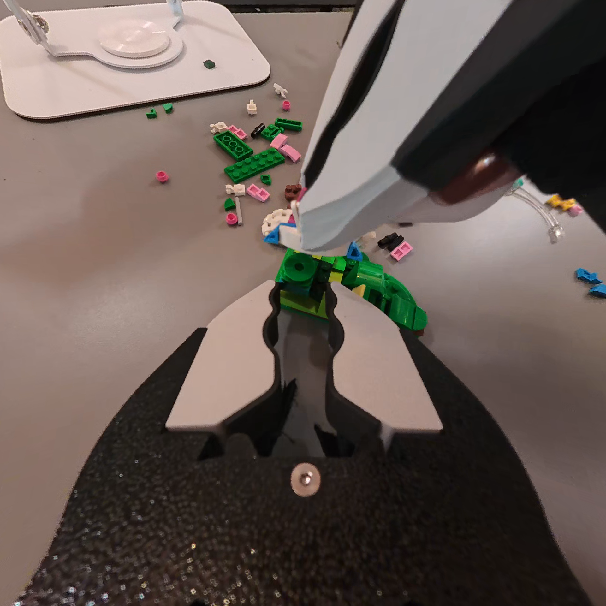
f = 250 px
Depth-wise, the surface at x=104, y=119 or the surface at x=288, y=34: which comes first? The surface at x=104, y=119
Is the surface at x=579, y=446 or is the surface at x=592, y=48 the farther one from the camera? The surface at x=579, y=446
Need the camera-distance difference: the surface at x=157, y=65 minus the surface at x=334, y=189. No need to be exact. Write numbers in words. Six inches
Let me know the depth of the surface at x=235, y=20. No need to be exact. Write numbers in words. Eleven inches
